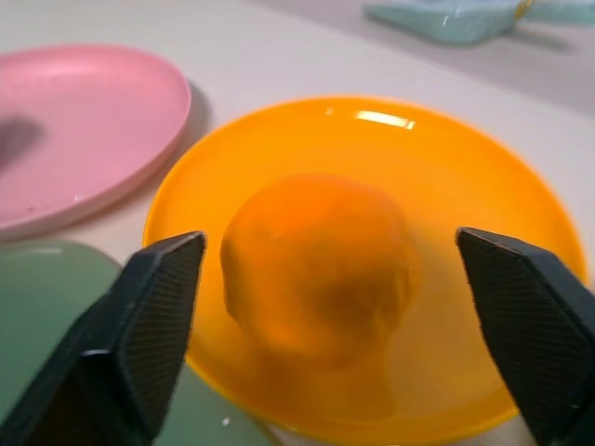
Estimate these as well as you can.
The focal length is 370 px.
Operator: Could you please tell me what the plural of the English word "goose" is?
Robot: The plural of "goose" is "geese".
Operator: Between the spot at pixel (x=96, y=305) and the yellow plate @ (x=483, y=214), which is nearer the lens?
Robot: spot at pixel (x=96, y=305)
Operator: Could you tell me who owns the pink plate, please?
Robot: Sorry, I can't tell from the photo.
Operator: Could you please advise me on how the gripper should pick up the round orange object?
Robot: Gently, from both sides.
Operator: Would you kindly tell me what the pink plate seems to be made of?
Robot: It seems to be made of smooth plastic.
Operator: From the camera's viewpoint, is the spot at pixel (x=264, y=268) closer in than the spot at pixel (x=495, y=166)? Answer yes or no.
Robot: Yes.
